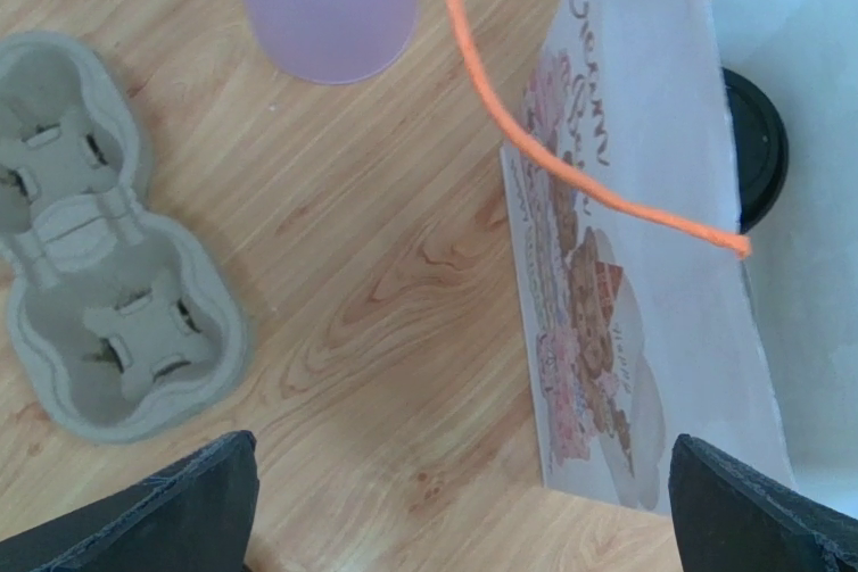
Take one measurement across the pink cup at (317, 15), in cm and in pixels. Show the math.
Actual size ≈ 9.5 cm
Endpoints: (248, 15), (415, 15)
Size in the image = 415 - 248 = 167 px
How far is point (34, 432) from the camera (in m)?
0.418
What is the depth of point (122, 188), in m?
0.375
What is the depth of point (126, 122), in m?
0.375
